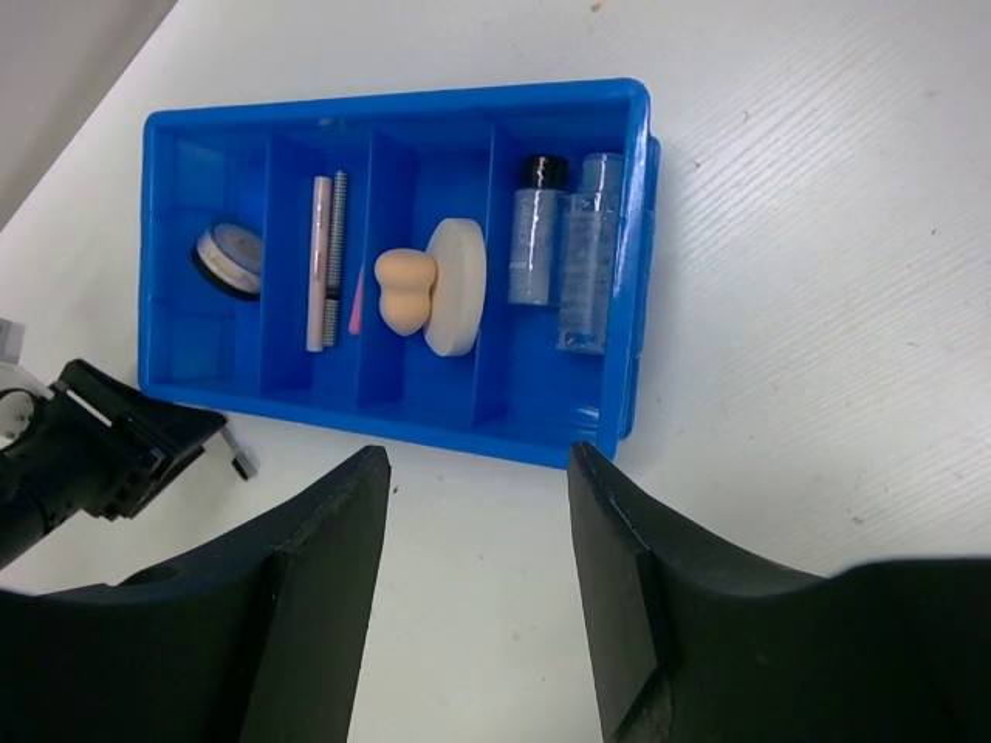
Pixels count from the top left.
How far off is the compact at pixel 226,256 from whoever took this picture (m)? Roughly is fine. It's about 0.43 meters away.
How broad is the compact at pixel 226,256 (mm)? It measures about 47 millimeters.
